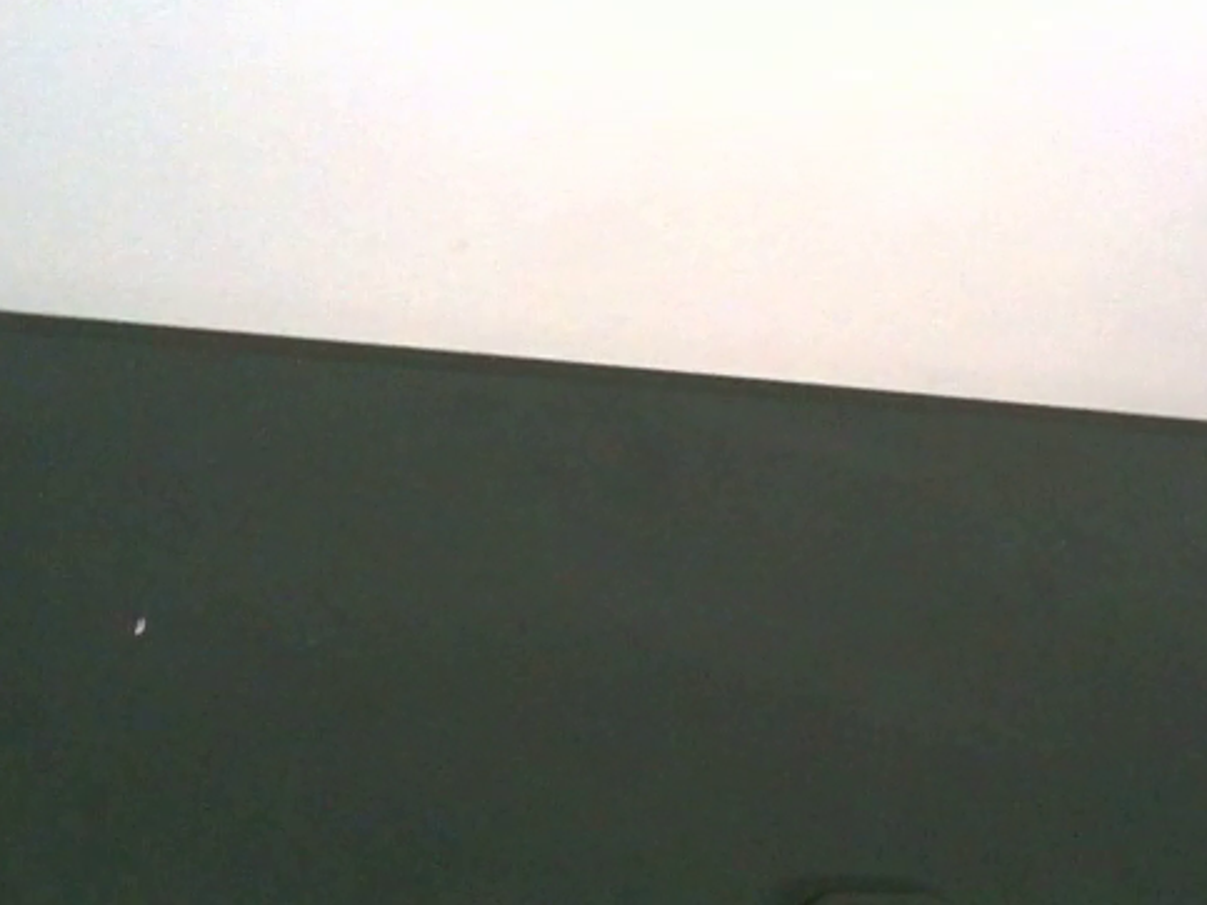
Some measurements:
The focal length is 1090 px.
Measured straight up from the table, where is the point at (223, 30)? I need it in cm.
15.5cm

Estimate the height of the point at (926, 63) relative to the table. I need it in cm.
18.7cm

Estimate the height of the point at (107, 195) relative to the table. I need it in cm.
6.7cm

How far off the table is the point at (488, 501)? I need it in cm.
0.0cm

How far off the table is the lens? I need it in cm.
37.1cm

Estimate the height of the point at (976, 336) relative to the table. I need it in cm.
3.8cm

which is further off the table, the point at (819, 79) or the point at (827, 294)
The point at (819, 79)

